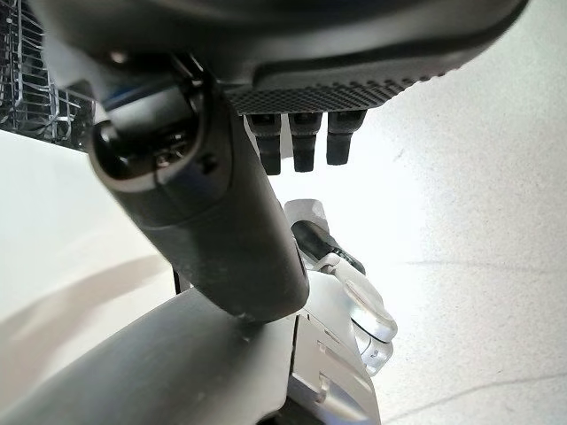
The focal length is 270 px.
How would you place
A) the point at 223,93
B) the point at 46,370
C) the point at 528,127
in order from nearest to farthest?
the point at 223,93 < the point at 46,370 < the point at 528,127

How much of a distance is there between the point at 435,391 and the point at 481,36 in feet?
2.350

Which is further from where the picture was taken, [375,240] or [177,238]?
[375,240]

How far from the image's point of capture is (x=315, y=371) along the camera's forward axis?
0.109 metres

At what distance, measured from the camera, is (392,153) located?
595 mm

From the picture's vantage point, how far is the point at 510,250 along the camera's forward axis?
1.756 feet

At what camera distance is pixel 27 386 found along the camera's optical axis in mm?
320

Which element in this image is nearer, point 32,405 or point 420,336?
point 32,405

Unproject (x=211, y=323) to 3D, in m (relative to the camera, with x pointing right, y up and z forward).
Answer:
(-0.026, -0.038, 0.099)

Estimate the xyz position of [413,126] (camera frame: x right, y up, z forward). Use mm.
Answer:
(287, 206, 586)

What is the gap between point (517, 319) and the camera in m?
0.532

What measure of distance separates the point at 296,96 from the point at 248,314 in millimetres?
76

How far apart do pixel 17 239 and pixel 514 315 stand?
85.0cm

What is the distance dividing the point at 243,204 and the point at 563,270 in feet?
2.376

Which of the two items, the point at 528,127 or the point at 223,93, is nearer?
the point at 223,93

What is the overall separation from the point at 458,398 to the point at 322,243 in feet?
1.413

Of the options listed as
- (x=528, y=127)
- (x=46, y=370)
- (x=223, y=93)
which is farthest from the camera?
(x=528, y=127)

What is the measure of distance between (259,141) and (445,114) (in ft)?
1.915

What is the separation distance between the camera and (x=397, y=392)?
1.917 feet

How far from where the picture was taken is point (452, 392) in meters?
0.558

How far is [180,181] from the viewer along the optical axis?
5.3 cm

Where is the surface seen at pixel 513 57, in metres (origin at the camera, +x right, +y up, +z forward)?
(0.478, 0.335, 0.545)

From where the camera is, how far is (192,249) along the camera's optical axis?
0.217 ft
